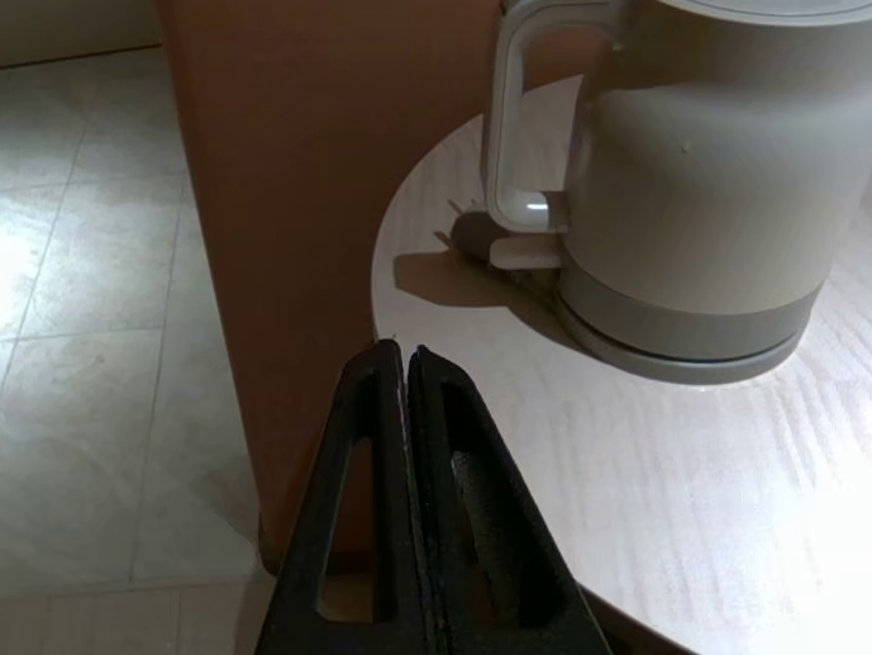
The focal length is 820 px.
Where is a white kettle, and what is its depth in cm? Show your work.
Location: (723, 162)
Edge pixels: (491, 98), (868, 180)
Apparent size = sqrt((868 - 491)^2 + (180 - 98)^2) = 386 px
Physical size: about 17.2 cm
Depth = focal length * physical size / apparent size = 820 * 17.2 / 386 = 36.5 cm
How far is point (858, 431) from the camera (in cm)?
40.8
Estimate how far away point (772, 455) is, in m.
0.402
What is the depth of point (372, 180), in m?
0.785
